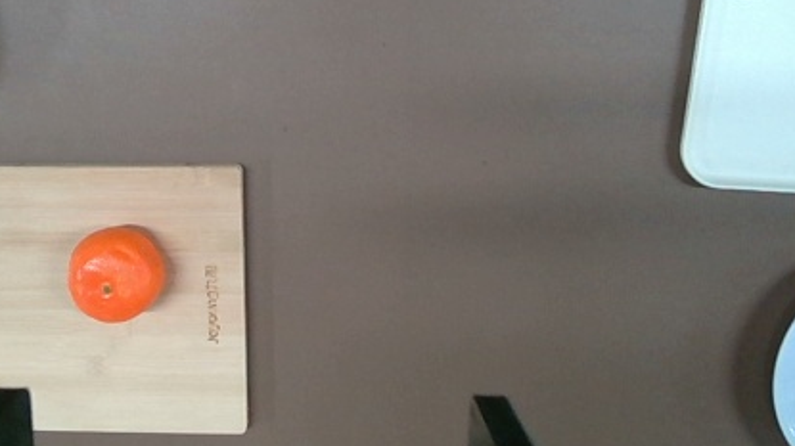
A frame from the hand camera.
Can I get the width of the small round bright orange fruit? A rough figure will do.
about 7 centimeters
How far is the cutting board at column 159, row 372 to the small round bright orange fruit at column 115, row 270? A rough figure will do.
about 12 centimeters
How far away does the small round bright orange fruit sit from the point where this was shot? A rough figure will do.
about 57 centimeters
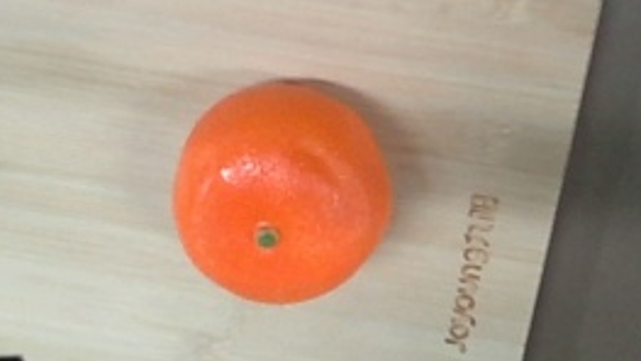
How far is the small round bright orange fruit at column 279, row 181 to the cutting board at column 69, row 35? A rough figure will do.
about 11 centimeters
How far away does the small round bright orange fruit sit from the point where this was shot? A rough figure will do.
about 31 centimeters
